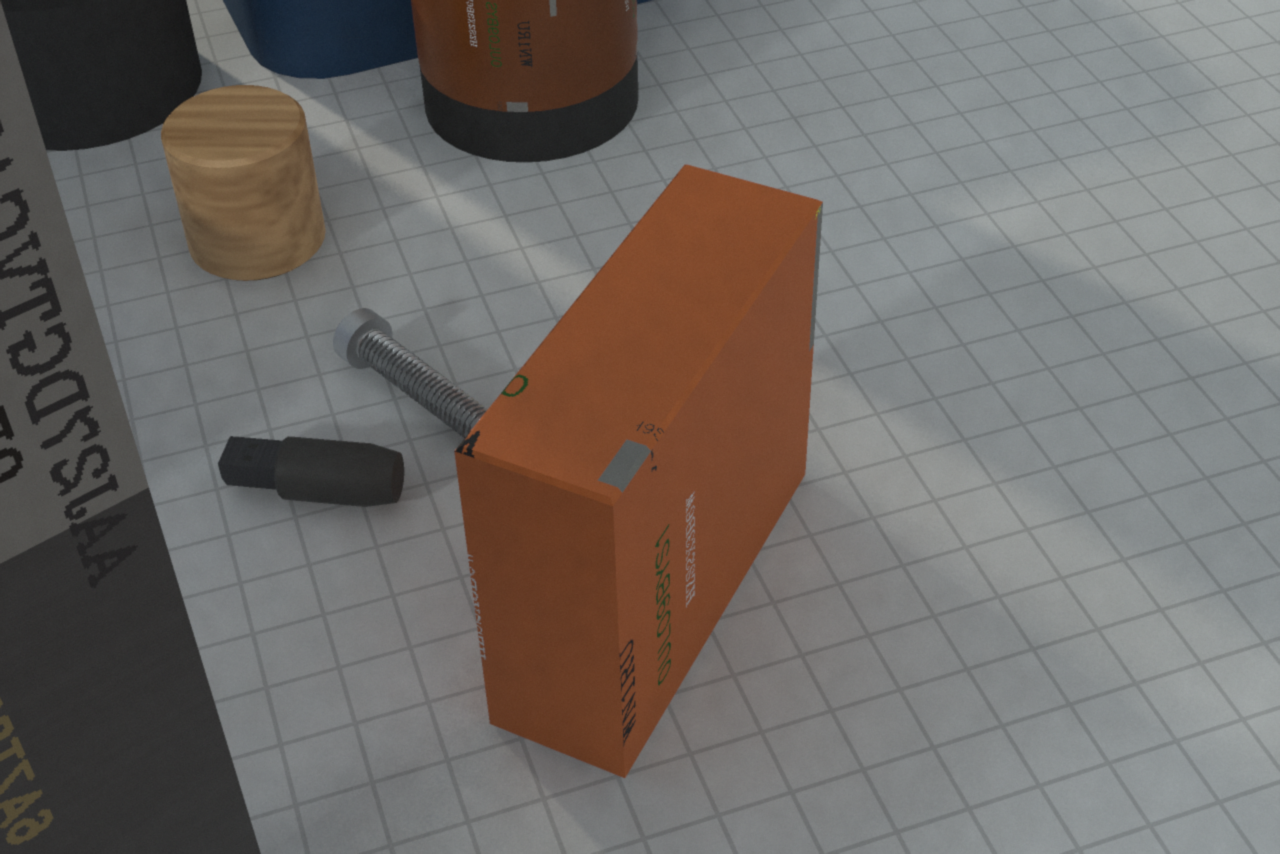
From where the picture was taken, the surface at (756, 853) is about 0.29 metres away.
From where the picture was taken, the surface at (596, 299) is about 0.29 metres away.
From where the picture was taken, the cylinder seen at (244, 181) is about 0.39 metres away.
From where the picture was taken, the plug seen at (315, 469) is about 0.35 metres away.
From where the picture was taken, the box seen at (641, 465) is about 0.26 metres away.
From where the picture was taken, the surface at (180, 310) is about 0.40 metres away.
